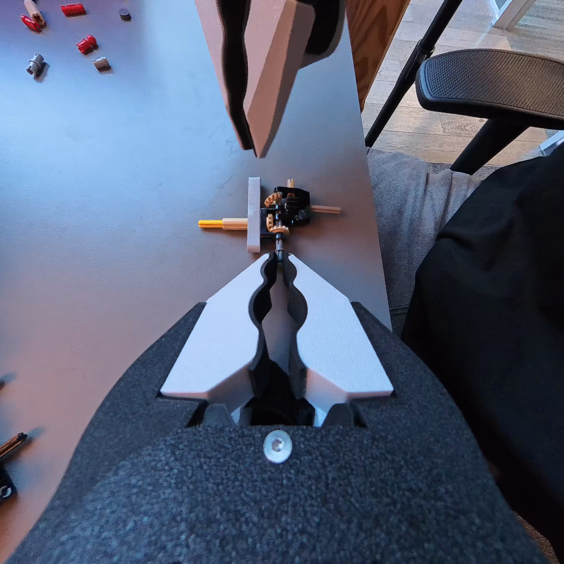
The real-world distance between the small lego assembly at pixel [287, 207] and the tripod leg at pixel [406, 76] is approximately 55 cm.
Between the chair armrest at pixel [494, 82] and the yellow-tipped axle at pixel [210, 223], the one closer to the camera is the yellow-tipped axle.
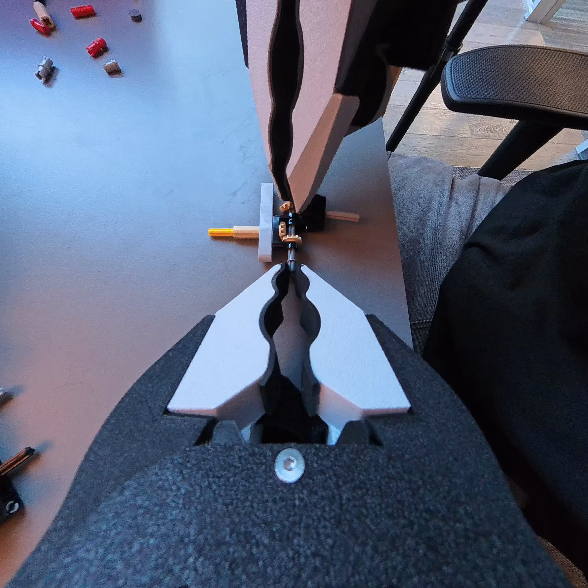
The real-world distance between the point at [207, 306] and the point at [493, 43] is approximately 209 cm.
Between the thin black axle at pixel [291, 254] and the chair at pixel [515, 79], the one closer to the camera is the thin black axle.
